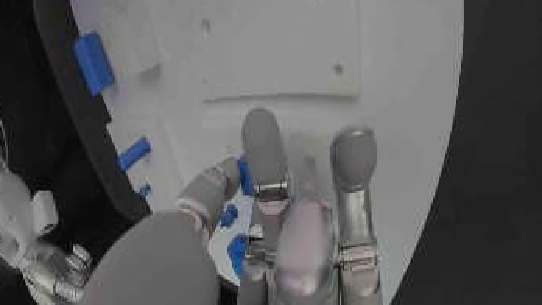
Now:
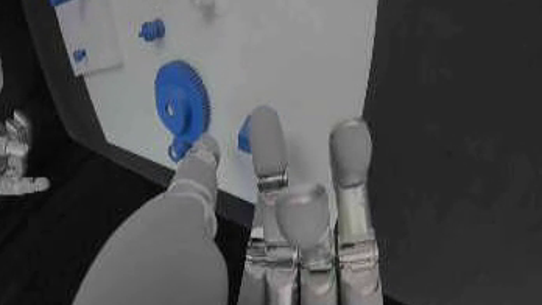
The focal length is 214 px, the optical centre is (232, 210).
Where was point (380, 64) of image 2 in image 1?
[419, 270]
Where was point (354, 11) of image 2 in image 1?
[407, 244]
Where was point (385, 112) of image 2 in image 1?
[418, 293]
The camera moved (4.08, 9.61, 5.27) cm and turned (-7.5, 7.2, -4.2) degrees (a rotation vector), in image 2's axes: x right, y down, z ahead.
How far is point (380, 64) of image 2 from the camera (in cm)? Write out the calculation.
Match in image 1: (419, 270)
Lens distortion: too large to triangulate
Depth ≈ 9.3 cm
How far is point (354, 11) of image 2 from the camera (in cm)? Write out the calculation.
Match in image 1: (407, 244)
Lens distortion: too large to triangulate
Depth ≈ 8.4 cm
